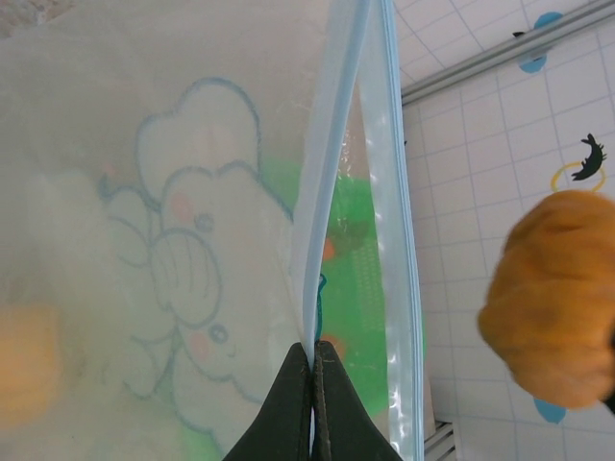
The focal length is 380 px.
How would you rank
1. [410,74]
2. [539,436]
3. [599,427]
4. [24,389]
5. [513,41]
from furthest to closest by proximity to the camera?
[410,74], [513,41], [539,436], [599,427], [24,389]

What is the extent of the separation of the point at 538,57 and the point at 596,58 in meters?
0.095

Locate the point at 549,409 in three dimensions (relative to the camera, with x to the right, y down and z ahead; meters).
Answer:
(0.431, 0.315, 0.661)

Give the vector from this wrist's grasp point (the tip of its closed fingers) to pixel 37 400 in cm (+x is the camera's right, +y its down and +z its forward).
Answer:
(-20.0, 9.1, 18.0)

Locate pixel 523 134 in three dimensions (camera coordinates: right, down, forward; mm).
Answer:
(431, -194, 742)

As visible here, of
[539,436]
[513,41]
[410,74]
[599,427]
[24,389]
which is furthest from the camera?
[410,74]

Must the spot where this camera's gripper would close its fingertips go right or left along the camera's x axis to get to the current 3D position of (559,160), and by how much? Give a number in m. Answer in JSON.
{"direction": "right", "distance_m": 0.473}

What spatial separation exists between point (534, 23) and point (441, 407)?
2.562ft

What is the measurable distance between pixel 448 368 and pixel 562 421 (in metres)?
0.205

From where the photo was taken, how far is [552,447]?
25.71 inches

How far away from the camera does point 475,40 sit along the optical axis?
74.6 centimetres

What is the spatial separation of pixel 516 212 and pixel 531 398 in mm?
345

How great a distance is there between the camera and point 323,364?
0.258ft

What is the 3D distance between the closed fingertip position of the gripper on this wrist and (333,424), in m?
0.037

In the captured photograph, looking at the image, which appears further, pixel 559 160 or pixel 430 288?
pixel 430 288

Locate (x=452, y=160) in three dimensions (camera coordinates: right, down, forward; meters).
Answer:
(0.322, -0.158, 0.830)

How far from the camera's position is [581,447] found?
62.7cm

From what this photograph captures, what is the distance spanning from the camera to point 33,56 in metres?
0.312

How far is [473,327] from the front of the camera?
0.759 meters

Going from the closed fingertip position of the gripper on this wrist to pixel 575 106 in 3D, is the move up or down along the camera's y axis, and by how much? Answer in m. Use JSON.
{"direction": "up", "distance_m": 0.267}

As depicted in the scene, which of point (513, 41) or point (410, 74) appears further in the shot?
point (410, 74)

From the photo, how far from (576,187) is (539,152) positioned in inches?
3.72

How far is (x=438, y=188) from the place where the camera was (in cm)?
84.4

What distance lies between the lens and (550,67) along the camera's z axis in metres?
0.724

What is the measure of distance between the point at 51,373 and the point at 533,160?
2.668 ft

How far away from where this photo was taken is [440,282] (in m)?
0.814
